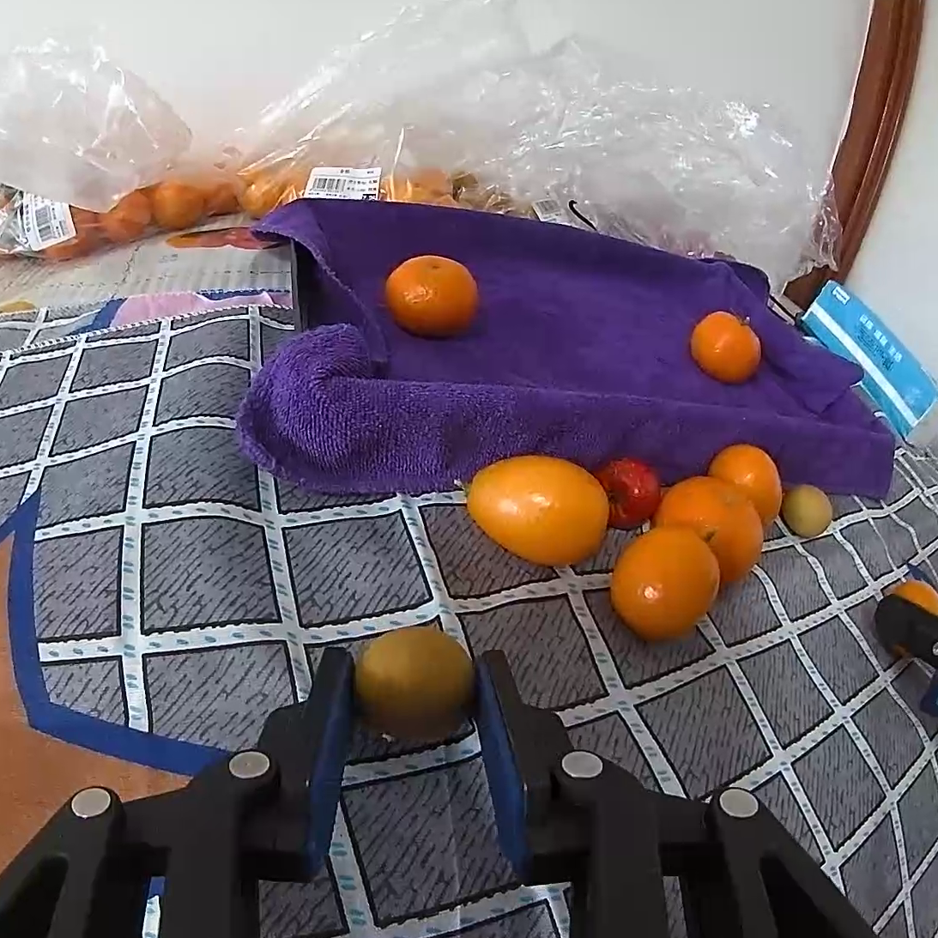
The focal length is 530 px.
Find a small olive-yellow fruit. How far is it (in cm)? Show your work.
Position in the image: (414, 696)
Opposite edges: (354, 683), (474, 683)
Size in pixels = 474 - 354 = 120 px
True size ≈ 2.5 cm
Depth = focal length × true size / size in pixels = 530 × 2.5 / 120 = 11.0 cm
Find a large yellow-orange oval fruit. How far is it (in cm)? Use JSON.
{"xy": [537, 508], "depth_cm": 14.2}
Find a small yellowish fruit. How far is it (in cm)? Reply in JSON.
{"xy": [808, 511], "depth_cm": 18.1}
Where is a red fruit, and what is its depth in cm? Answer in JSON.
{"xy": [628, 493], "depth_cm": 15.9}
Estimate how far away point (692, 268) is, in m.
0.322
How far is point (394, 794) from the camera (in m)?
0.104
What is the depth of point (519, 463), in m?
0.148
